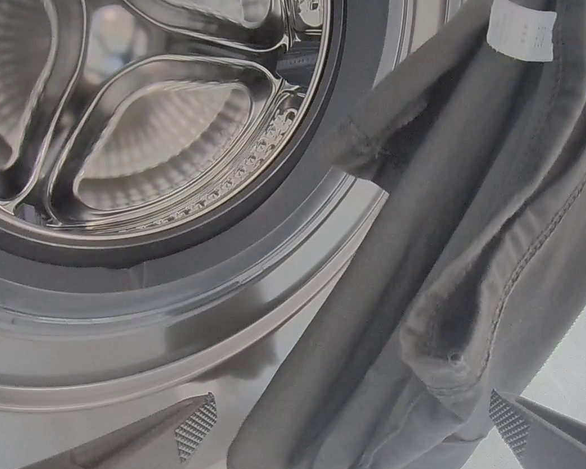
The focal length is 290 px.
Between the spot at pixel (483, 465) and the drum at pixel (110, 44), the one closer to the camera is the drum at pixel (110, 44).
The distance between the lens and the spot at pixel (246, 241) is 21 cm.
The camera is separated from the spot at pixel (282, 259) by 22 cm.
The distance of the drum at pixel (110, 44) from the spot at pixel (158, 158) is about 17 cm.
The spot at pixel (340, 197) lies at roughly 23 cm from the camera.
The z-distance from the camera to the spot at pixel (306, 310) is 27 cm.
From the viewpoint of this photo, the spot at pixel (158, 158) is 42 cm away.
